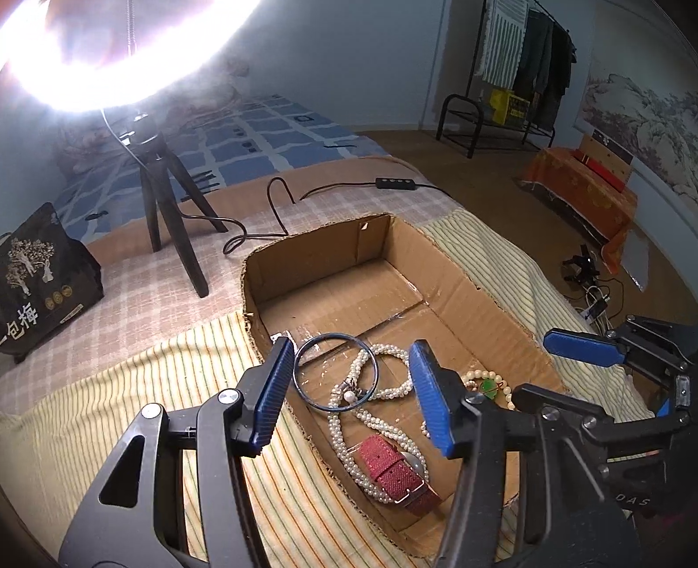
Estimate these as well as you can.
Compute the depth of the pearls at (383,385) in camera coordinates. (in m) Number only. -> 0.215
I want to know how far the surface at (315,345) is from the surface at (516,185). (in m) Number only. -> 1.662
Can you tell how far the surface at (571,266) is from the camera, in m? Number only. -> 0.880
As seen in the photo, which lies farther from the camera: the surface at (471,174) or the box at (489,305)? -> surface at (471,174)
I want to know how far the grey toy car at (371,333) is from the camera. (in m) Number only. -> not in frame
Any watch in view? -> yes
